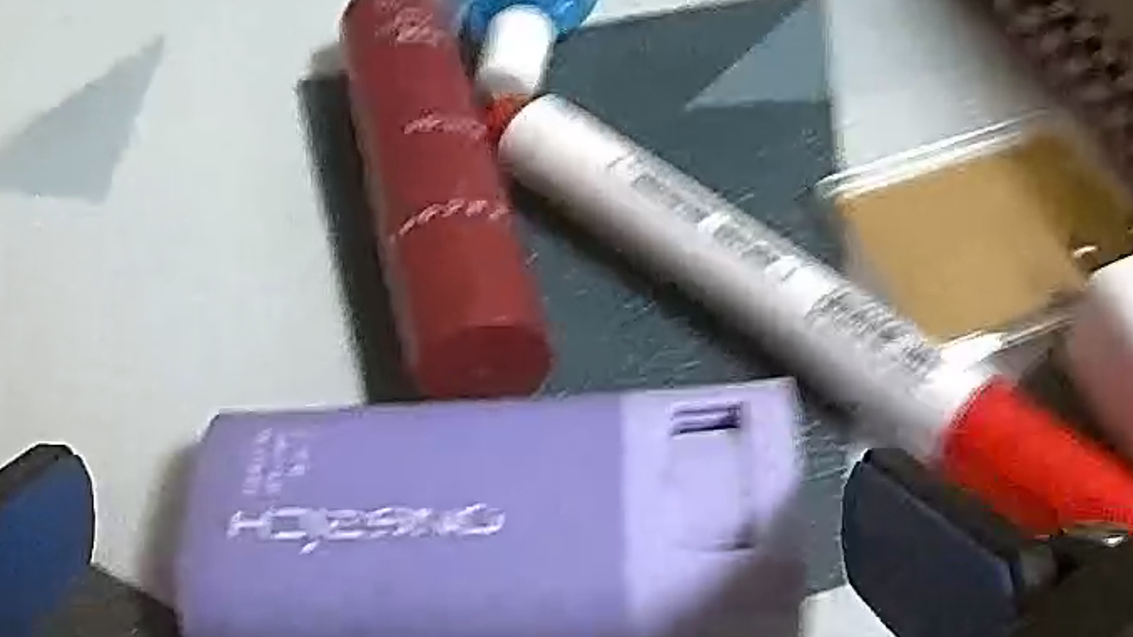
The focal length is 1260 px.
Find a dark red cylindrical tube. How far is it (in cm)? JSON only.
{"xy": [472, 331], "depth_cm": 19.8}
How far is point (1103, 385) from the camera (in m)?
0.178
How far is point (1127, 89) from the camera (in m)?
0.219
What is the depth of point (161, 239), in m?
0.251
